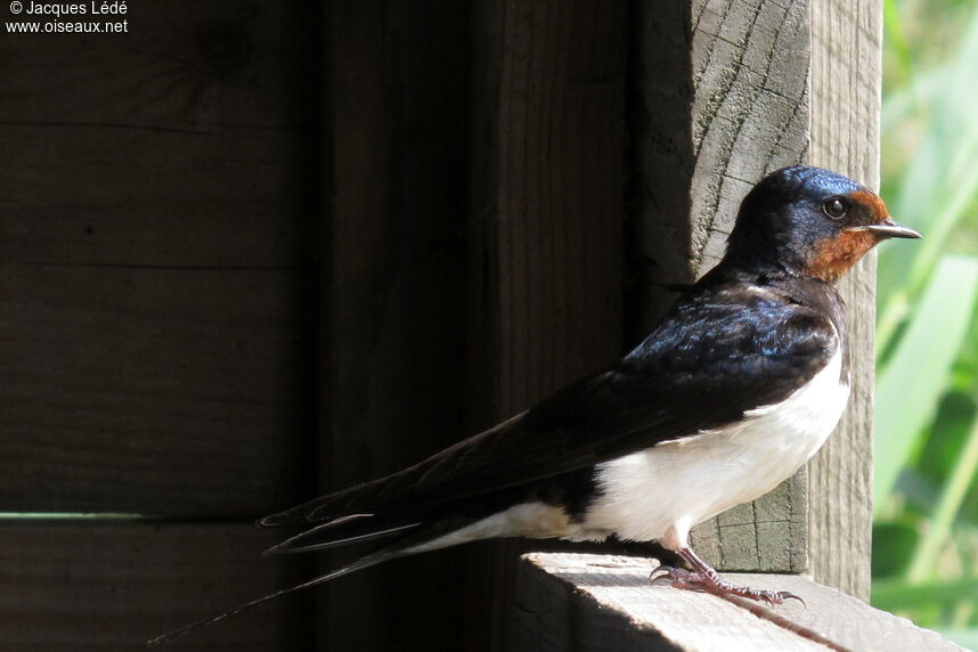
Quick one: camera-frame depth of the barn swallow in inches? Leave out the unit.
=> 17
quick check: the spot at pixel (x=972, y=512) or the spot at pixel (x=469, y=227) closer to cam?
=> spot at pixel (x=469, y=227)
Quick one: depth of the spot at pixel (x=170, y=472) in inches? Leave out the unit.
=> 17
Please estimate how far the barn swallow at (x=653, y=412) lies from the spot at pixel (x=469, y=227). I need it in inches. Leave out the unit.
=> 2
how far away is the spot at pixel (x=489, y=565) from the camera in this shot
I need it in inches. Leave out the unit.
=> 17
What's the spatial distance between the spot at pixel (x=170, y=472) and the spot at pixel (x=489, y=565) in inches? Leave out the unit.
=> 3
